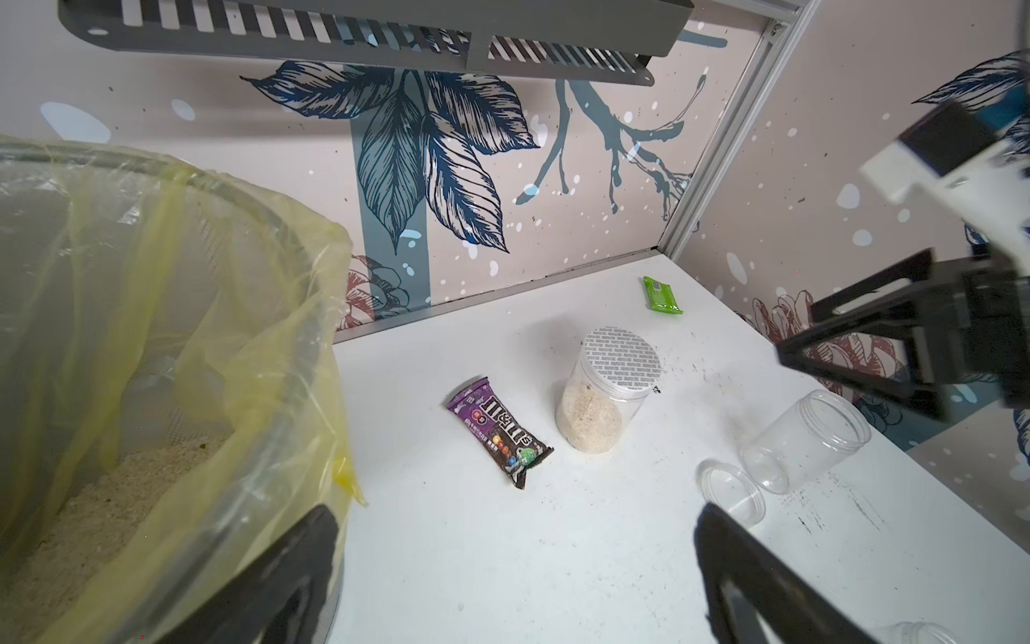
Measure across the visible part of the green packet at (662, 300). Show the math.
Physical span ≈ 7.8 cm
Opposite edges: (650, 277), (669, 313)
Apparent span = √((669 - 650)² + (313 - 277)²) = 41 px
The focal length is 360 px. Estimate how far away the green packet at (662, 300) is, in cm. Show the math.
Depth = focal length · physical span / apparent span = 360 · 7.8 / 41 = 68.5 cm
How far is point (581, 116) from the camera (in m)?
0.523
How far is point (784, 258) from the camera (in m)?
0.648
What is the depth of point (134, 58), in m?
0.275
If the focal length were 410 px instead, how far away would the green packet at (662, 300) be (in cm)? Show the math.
Depth = focal length · physical span / apparent span = 410 · 7.8 / 41 = 78.0 cm
